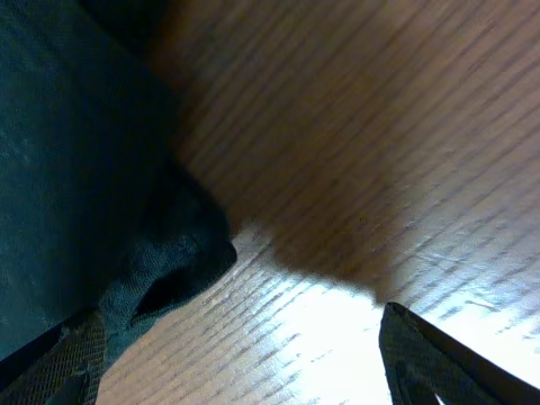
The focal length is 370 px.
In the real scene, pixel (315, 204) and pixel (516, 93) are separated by 5.4 cm, point to point.
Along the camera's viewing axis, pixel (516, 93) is 9.0 cm out.
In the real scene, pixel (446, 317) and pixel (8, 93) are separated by 13.5 cm, point to point.
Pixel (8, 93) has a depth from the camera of 9.3 cm.
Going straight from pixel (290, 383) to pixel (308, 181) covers 6.6 cm.
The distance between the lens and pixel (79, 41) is 8.7 cm.
